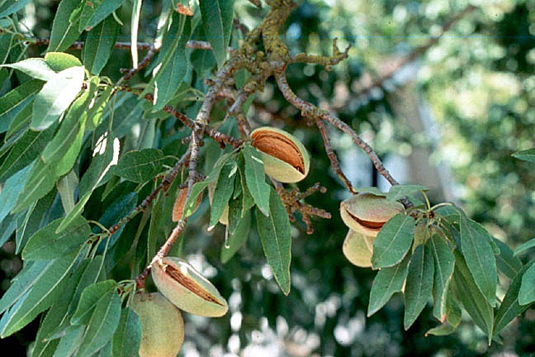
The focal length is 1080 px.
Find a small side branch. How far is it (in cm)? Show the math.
Position in the image: (333, 156)
Edge pixels: (317, 121), (352, 193)
Apparent size = sqrt((352 - 317)**2 + (193 - 121)**2) = 80 px
True size ~ 4.3 cm
Depth = focal length * true size / apparent size = 1080 * 4.3 / 80 = 58.0 cm
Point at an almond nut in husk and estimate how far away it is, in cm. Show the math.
Position in the image: (187, 287)
Edge pixels: (154, 264), (224, 314)
Apparent size = sqrt((224 - 154)**2 + (314 - 264)**2) = 86 px
True size ~ 3.9 cm
Depth = focal length * true size / apparent size = 1080 * 3.9 / 86 = 49.0 cm
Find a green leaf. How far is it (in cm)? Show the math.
Position in the image: (276, 240)
Edge pixels: (270, 190), (285, 294)
Apparent size = sqrt((285 - 270)**2 + (294 - 190)**2) = 105 px
True size ~ 5.0 cm
Depth = focal length * true size / apparent size = 1080 * 5.0 / 105 = 51.4 cm
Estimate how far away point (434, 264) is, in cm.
51.5
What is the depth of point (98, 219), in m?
0.582
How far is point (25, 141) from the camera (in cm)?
51.0
